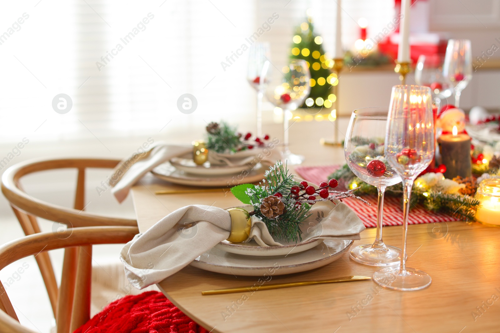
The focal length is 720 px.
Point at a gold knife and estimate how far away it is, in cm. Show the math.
Location: (282, 285)
Edge pixels: (201, 293), (371, 278)
Apparent span = sqrt((371 - 201)^2 + (293 - 278)^2) = 171 px
Physical span: about 22.7 cm
Distance = focal length * physical span / apparent span = 720 * 22.7 / 171 = 95.6 cm
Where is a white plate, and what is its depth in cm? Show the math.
Location: (271, 262)
Edge pixels: (190, 264), (349, 247)
Apparent span = sqrt((349 - 190)^2 + (264 - 247)^2) = 160 px
Physical span: about 22.0 cm
Distance = focal length * physical span / apparent span = 720 * 22.0 / 160 = 99.0 cm
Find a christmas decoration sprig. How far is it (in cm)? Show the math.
Location: (286, 200)
Edge pixels: (237, 198), (367, 202)
Apparent span = sqrt((367 - 237)^2 + (202 - 198)^2) = 130 px
Physical span: about 19.1 cm
Distance = focal length * physical span / apparent span = 720 * 19.1 / 130 = 105.8 cm
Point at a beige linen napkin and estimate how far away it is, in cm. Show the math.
Location: (212, 231)
Edge pixels: (120, 255), (356, 215)
Apparent span = sqrt((356 - 120)^2 + (255 - 215)^2) = 239 px
Physical span: about 33.4 cm
Distance = focal length * physical span / apparent span = 720 * 33.4 / 239 = 100.6 cm
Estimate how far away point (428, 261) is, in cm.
103.4
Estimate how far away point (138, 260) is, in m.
0.980
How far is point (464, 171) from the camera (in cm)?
130.5
